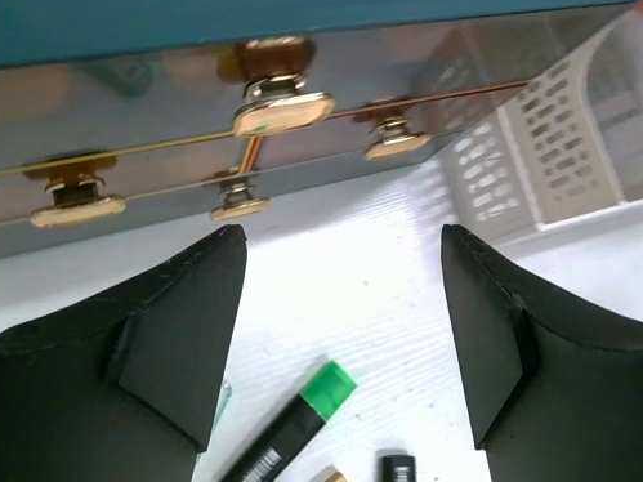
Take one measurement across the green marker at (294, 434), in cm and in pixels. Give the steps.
Physical size ≈ 2.6 cm
Endpoints: (276, 418), (305, 445)
Size in pixels = √((305 - 276)² + (445 - 418)²) = 40 px
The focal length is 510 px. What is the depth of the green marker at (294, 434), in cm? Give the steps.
Distance = focal length · physical size / size in pixels = 510 · 2.6 / 40 = 33.1 cm
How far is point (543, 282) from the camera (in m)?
0.096
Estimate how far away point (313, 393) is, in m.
0.339
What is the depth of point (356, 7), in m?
0.173
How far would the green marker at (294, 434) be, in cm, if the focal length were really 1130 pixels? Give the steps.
Distance = focal length · physical size / size in pixels = 1130 · 2.6 / 40 = 73.5 cm
